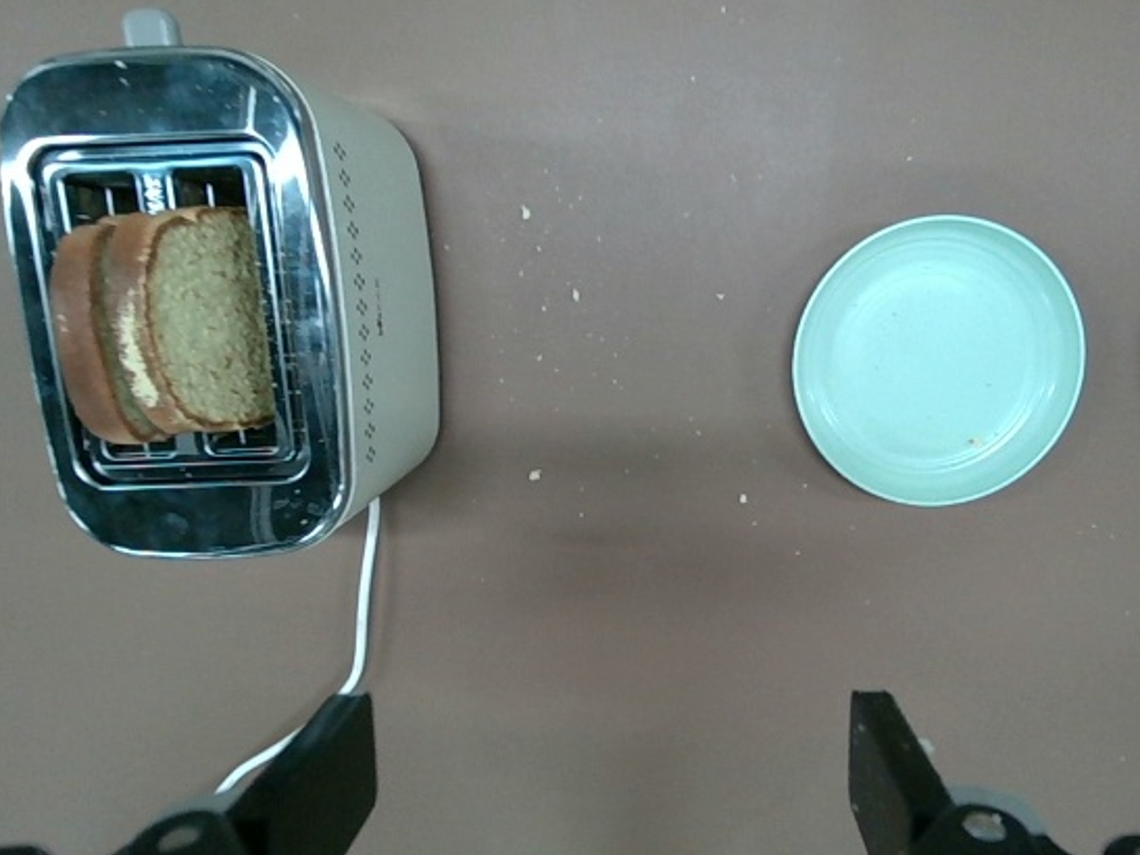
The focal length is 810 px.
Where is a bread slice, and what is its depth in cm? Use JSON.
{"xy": [184, 274], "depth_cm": 36.3}
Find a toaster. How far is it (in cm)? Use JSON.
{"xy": [155, 124], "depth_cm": 37.2}
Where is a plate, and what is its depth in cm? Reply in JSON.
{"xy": [938, 351], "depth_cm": 56.2}
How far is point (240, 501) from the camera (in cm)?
40.5
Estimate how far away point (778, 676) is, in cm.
61.4
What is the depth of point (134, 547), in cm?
41.1
